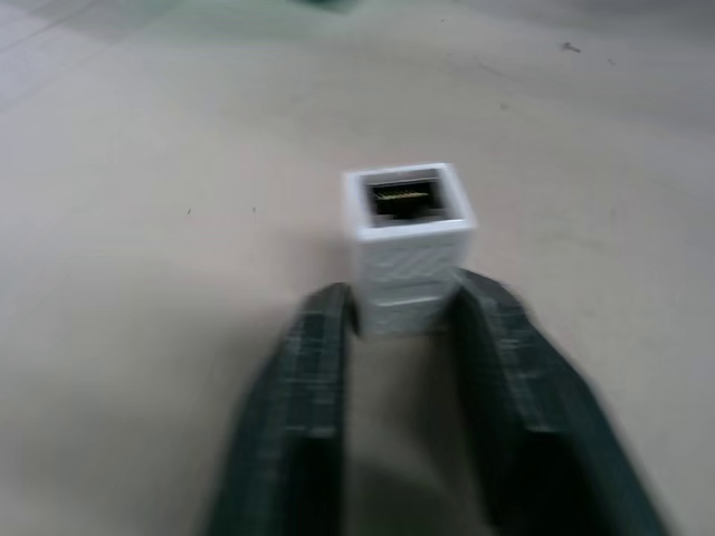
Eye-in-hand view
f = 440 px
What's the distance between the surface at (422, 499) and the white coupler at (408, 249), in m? Best guess: 0.045 meters.
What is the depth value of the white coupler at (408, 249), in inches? 3.4 inches, roughly.
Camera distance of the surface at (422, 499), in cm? Roughly 7.5 centimeters from the viewpoint.
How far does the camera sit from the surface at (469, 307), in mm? Somewhere near 87 millimeters.
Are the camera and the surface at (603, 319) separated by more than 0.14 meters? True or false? false
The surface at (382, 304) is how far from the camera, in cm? 9.5 centimeters or so.
